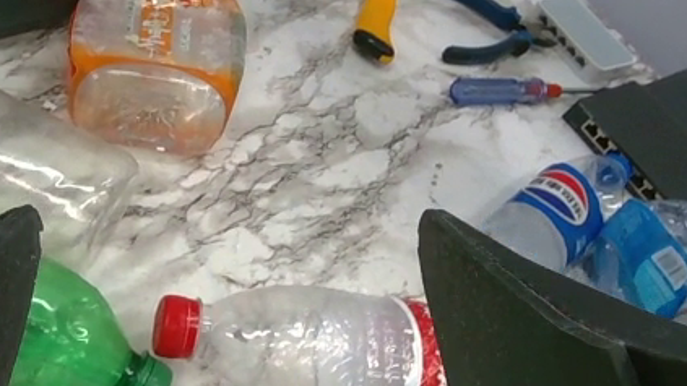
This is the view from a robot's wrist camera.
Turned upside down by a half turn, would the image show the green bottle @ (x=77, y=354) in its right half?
yes

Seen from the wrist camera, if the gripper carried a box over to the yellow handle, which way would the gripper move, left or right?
right

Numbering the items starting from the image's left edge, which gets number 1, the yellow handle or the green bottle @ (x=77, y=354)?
the green bottle

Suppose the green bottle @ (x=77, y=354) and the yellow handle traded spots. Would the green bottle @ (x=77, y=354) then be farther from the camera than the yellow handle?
yes

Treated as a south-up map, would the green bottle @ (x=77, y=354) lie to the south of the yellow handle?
no

